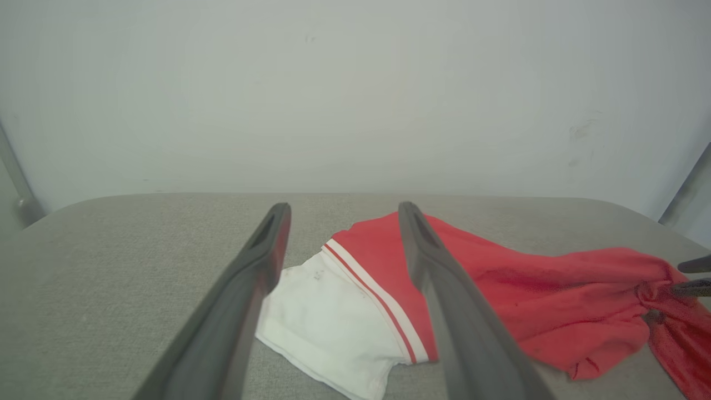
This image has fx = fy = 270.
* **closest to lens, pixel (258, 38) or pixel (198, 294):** pixel (198, 294)
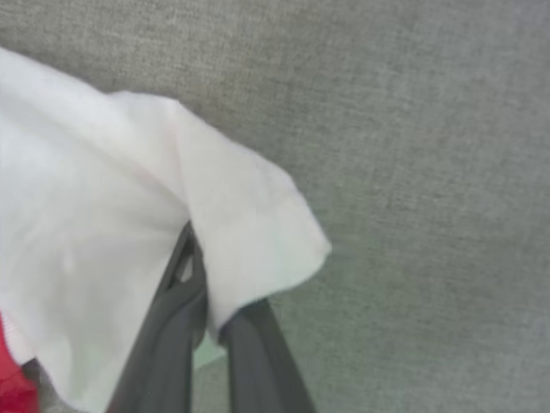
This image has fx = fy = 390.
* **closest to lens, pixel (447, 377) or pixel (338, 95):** pixel (338, 95)
